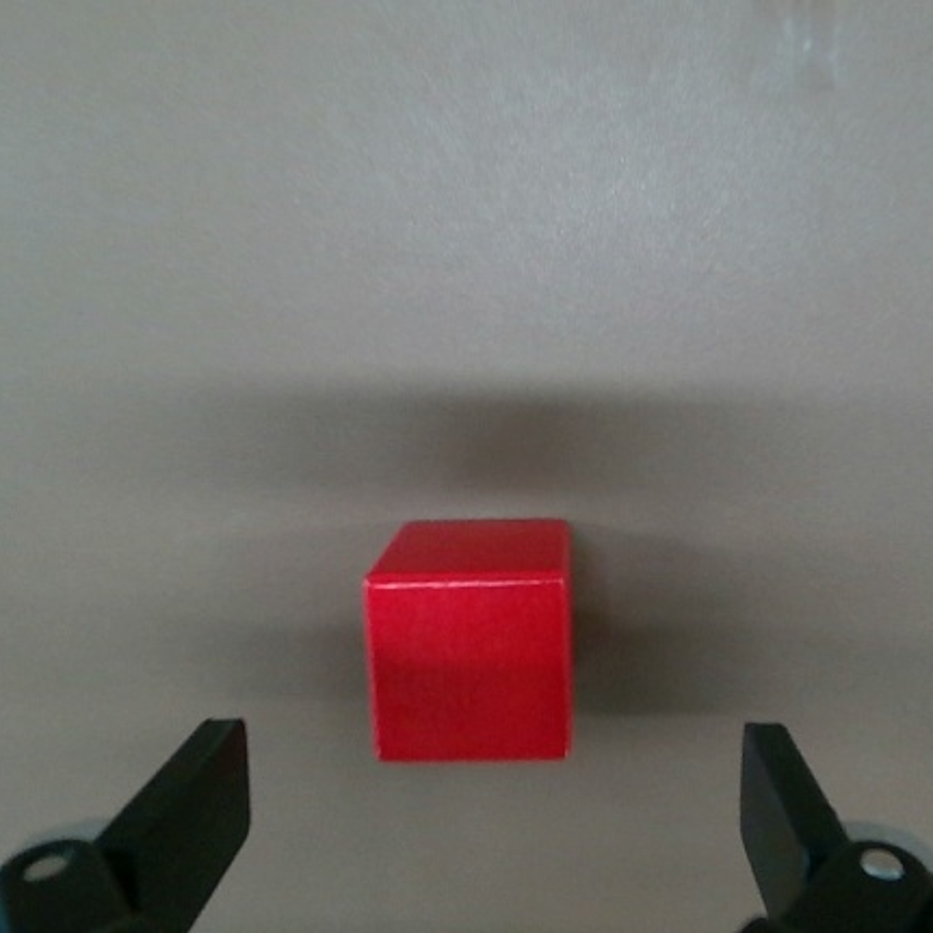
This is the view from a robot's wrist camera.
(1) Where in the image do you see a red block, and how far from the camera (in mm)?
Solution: (468,639), 199 millimeters
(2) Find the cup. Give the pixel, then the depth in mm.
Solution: no cup visible
